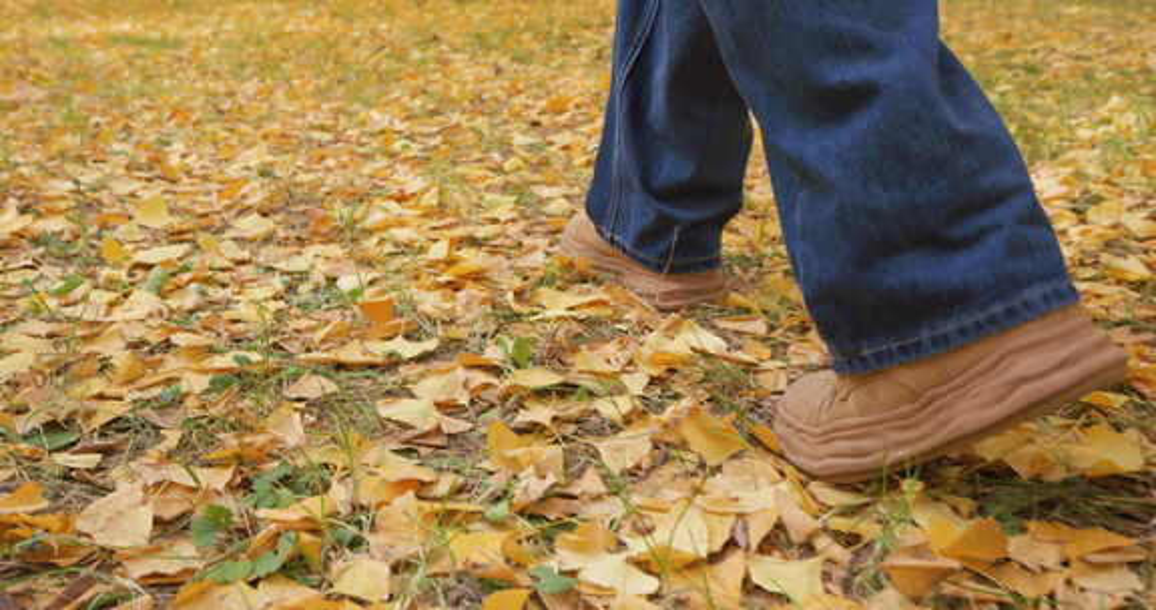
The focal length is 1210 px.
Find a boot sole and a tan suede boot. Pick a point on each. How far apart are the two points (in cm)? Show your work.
Boot sole: at (994, 430), depth ≈ 94.0 cm
Tan suede boot: at (944, 400), depth ≈ 96.4 cm
Gap across the image ≈ 3.8 cm
Depth gap = 96.4 − 94.0 = 2.4 cm
Straight-line distance = √(gap across the image² + depth gap²) = √(3.8² + 2.4²) = 4.5 cm
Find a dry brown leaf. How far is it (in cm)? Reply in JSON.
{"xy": [119, 518], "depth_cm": 100.0}
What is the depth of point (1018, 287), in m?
0.932
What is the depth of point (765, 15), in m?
0.954
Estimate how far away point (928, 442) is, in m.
0.973
